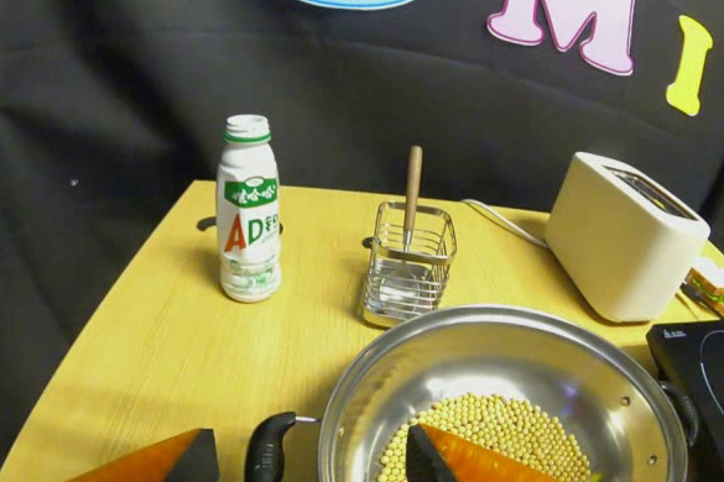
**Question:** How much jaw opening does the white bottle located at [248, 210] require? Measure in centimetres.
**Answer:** Approx. 5.4 centimetres.

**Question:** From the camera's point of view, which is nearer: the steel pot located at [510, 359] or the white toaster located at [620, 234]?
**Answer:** The steel pot.

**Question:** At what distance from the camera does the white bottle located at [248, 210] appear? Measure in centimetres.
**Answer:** Approx. 33.6 centimetres.

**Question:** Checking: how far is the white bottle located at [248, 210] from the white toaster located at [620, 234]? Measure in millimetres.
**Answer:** Approx. 419 millimetres.

